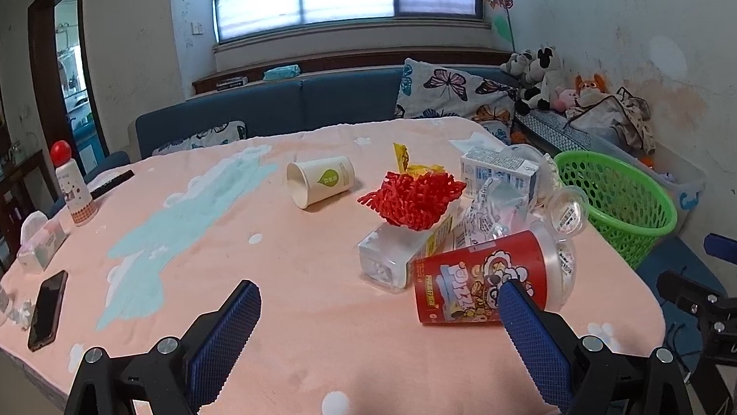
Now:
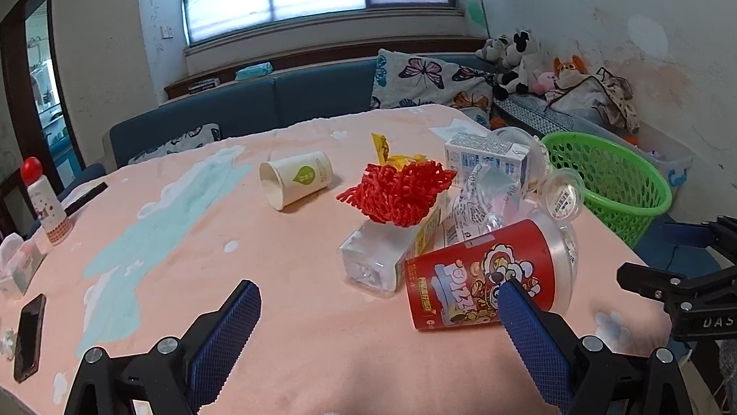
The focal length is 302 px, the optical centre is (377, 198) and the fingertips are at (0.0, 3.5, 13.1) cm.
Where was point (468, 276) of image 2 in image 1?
[469, 277]
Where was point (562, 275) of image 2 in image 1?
[554, 282]
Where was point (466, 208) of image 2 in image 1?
[475, 218]
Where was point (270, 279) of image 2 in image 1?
[290, 271]
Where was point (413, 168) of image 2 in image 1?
[427, 178]
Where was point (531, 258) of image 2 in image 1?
[526, 264]
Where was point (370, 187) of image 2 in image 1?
[389, 193]
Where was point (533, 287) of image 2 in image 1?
[528, 290]
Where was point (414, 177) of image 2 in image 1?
[428, 186]
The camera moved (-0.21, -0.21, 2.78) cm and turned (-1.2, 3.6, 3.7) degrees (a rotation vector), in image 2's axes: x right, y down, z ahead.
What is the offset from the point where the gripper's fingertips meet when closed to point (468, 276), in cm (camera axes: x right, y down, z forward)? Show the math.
Match in image 1: (469, 277)
Lens distortion: small
Without the rotation = (469, 277) rotated by (1.2, -3.6, -3.7) degrees = (453, 264)
Disparity in x = 453 − 468 = -15 px
Pixels from centre = 453 − 377 = 76 px
Depth = (focal length × move right − pixels from centre × move ahead) ÷ disparity = (302 × (-0.21) − 76 × 2.78) ÷ (-15) = (-63.42 − 211.28) ÷ (-15) = -274.7 ÷ (-15) = 18.3 cm
Right of the camera ≈ 5.8 cm
Down from the camera ≈ 5.0 cm
From the fingertips = (right, down, depth) − fingertips = (5.8, 5.0, 18.3) − (0.0, 3.5, 13.1) = (5.8, 1.5, 5.2) cm
Between the fingers? no
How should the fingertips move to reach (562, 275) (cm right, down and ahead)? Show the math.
Match in image 1: (554, 282)
Lens distortion: large, but it mostly cancels out here
Without the rotation = (554, 282) rotated by (1.2, -3.6, -3.7) degrees = (533, 262)
Disparity in x = 533 − 562 = -29 px
Pixels from centre = 533 − 377 = 156 px
Depth = (focal length × move right − pixels from centre × move ahead) ÷ disparity = (302 × (-0.21) − 156 × 2.78) ÷ (-29) = (-63.42 − 433.68) ÷ (-29) = -497.1 ÷ (-29) = 17.1 cm
Right of the camera ≈ 12.5 cm
Down from the camera ≈ 5.2 cm
From the fingertips = (right, down, depth) − fingertips = (12.5, 5.2, 17.1) − (0.0, 3.5, 13.1) = (12.5, 1.7, 4.0) cm
Between the fingers? no
